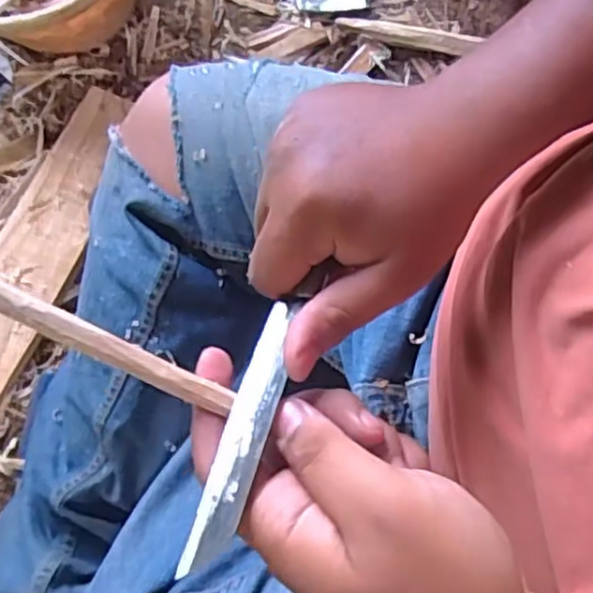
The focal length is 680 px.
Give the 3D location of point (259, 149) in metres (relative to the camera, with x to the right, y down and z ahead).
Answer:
(-0.028, -0.116, 0.533)

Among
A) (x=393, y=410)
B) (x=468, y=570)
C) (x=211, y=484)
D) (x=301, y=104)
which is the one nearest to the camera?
(x=468, y=570)

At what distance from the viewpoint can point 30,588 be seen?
611 millimetres

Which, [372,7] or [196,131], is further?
[372,7]

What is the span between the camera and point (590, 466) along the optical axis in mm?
285

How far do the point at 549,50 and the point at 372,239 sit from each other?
13.1 centimetres

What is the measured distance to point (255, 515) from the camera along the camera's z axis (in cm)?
27.1

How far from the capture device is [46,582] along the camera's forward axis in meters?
0.604

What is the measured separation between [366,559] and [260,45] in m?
0.729

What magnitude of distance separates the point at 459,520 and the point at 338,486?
44mm

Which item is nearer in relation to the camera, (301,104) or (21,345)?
(301,104)

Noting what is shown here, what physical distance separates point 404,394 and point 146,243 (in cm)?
24.4

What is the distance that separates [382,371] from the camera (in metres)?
0.463

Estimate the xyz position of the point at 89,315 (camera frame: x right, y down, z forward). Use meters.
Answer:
(-0.172, 0.013, 0.613)

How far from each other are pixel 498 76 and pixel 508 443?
0.567 ft

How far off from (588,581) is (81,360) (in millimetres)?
454

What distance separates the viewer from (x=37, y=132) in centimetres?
83.5

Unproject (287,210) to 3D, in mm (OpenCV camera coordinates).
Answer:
(-3, -36, 283)

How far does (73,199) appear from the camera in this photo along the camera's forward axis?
79.3 cm

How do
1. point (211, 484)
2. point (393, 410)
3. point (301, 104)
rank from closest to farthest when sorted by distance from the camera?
point (211, 484)
point (301, 104)
point (393, 410)

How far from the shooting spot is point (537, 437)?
0.991 ft

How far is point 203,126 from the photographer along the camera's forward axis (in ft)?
1.795
